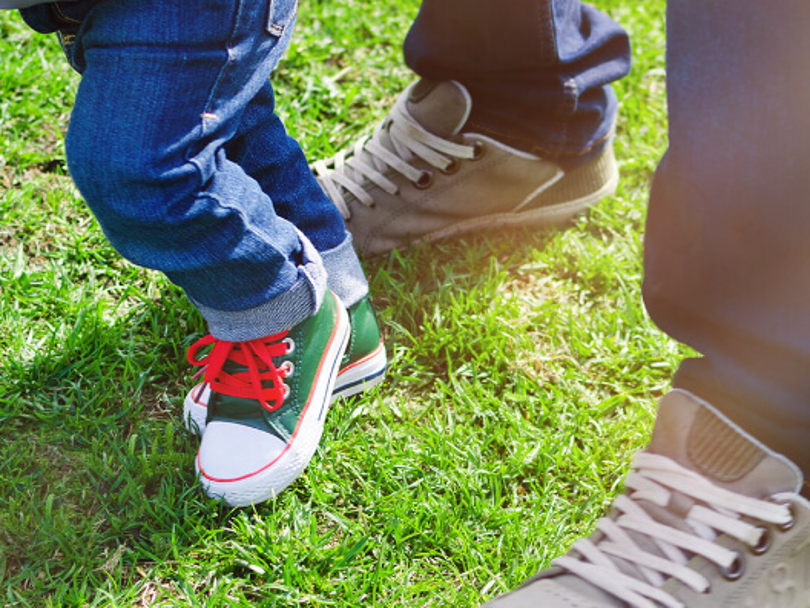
Q: What depth would a depth sensor at the camera report for the white rubber toe cap seen at column 237, row 452 (centimetres)?
A: 77.9
Q: Say whether the child's green sneaker seen at column 267, row 404 is located less than 49 centimeters from the camera that shot this.
A: No
Q: For the log: distance between pixel column 378, row 195 and the red shoelace seen at column 249, row 370 (centimetres)?
A: 21.6
Q: What is the depth value of the beige sneaker seen at column 450, row 175 (centimetres)?
A: 93.6
